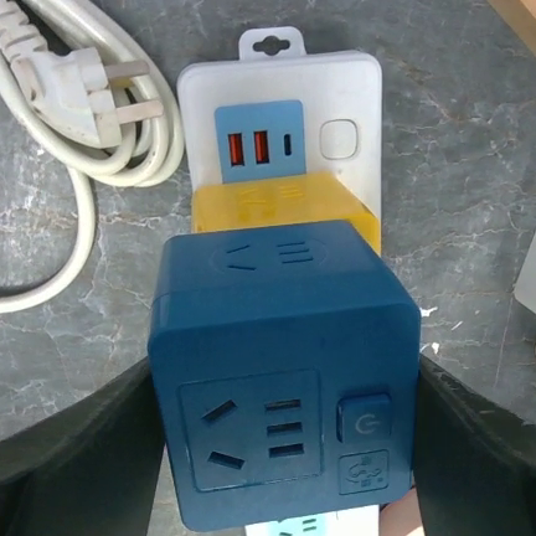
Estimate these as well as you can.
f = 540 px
Operator: Verify: width of the blue cube plug > 100 millimeters? Reply YES or NO.
Robot: NO
Operator: For this image, determine the depth of the blue cube plug. Roughly is fine.
Robot: around 114 millimeters
